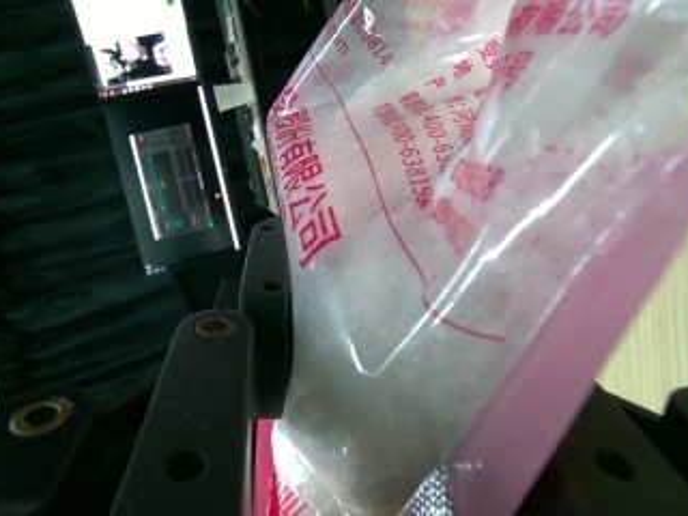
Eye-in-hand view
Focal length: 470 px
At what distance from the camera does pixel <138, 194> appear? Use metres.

1.75 m

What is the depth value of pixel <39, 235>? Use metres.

2.21 m

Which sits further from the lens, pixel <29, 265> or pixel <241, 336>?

pixel <29, 265>

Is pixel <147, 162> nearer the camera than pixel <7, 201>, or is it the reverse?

pixel <147, 162>

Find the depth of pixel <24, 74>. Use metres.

2.07 m

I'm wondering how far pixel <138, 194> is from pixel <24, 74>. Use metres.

0.99 m

